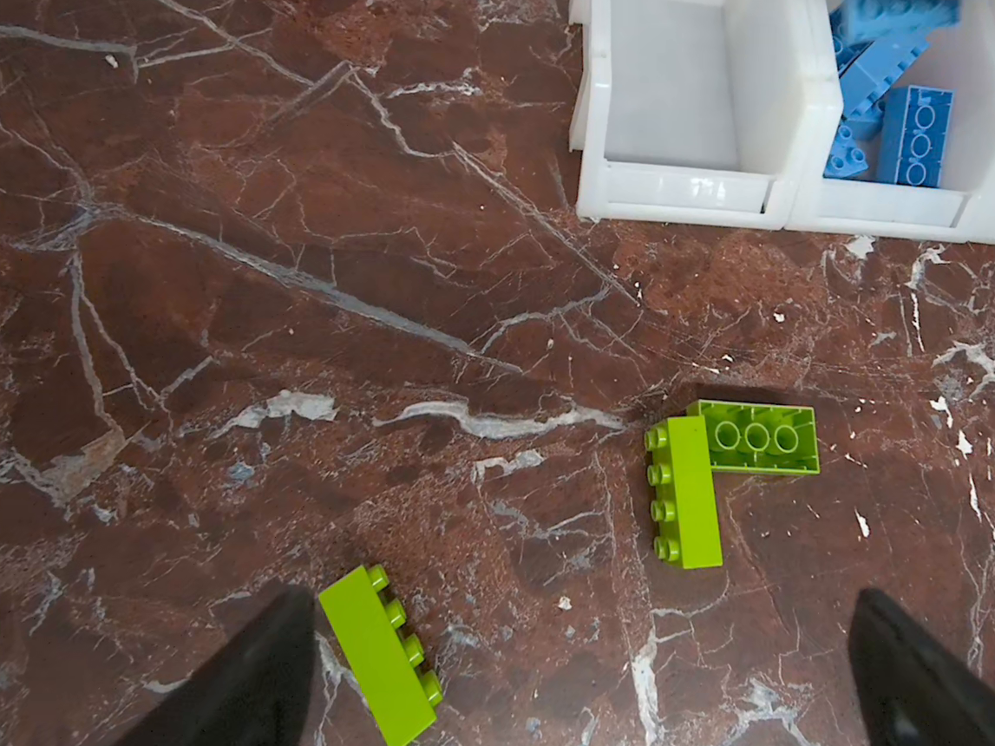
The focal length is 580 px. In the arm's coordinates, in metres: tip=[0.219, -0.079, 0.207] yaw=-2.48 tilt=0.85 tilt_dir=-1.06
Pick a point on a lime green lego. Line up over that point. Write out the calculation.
Lime green lego: at (402, 693)
Spot straight below the gripper: (502, 570)
Gap right in the picture ≈ -0.040 m
Gap up in the picture ≈ -0.040 m
Picture right, in the arm's axes = (cos(yaw), sin(yaw)) = (cos(-2.48), sin(-2.48)) = (-0.789, -0.614)
Picture up, in the arm's axes = (-sin(yaw), cos(yaw)) = (0.614, -0.789)
Move = gap right · picture right + gap up · picture up = -0.040 · (-0.789, -0.614) + (-0.040) · (0.614, -0.789) = (0.007, 0.056) m
Goal = tip + move = (0.219, -0.079) + (0.007, 0.056) = (0.226, -0.023) m
Distance to move = √(0.007² + 0.056²) = 0.056 m
Lined up before moving (within 0.02 m)? 0.056 ≥ 0.02, so no
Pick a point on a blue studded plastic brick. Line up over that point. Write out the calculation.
Blue studded plastic brick: at (887, 3)
Spot straight below the gripper: (502, 570)
Gap right in the picture ≈ 0.193 m
Gap up in the picture ≈ 0.267 m
Picture right, in the arm's axes = (cos(yaw), sin(yaw)) = (cos(-2.48), sin(-2.48)) = (-0.789, -0.614)
Picture up, in the arm's axes = (-sin(yaw), cos(yaw)) = (0.614, -0.789)
Move = gap right · picture right + gap up · picture up = 0.193 · (-0.789, -0.614) + 0.267 · (0.614, -0.789) = (0.012, -0.329) m
Goal = tip + move = (0.219, -0.079) + (0.012, -0.329) = (0.231, -0.408) m
Distance to move = √(0.012² + (-0.329)²) = 0.329 m
Lined up before moving (within 0.02 m)? 0.329 ≥ 0.02, so no
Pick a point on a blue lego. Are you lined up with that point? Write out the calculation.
Blue lego: at (916, 107)
Spot straight below the gripper: (502, 570)
Gap right in the picture ≈ 0.237 m
Gap up in the picture ≈ 0.240 m
Picture right, in the arm's axes = (cos(yaw), sin(yaw)) = (cos(-2.48), sin(-2.48)) = (-0.789, -0.614)
Picture up, in the arm's axes = (-sin(yaw), cos(yaw)) = (0.614, -0.789)
Move = gap right · picture right + gap up · picture up = 0.237 · (-0.789, -0.614) + 0.240 · (0.614, -0.789) = (-0.040, -0.335) m
Goal = tip + move = (0.219, -0.079) + (-0.040, -0.335) = (0.179, -0.414) m
Distance to move = √((-0.040)² + (-0.335)²) = 0.337 m
Lined up (within 0.02 m)? 0.337 ≥ 0.02, so no
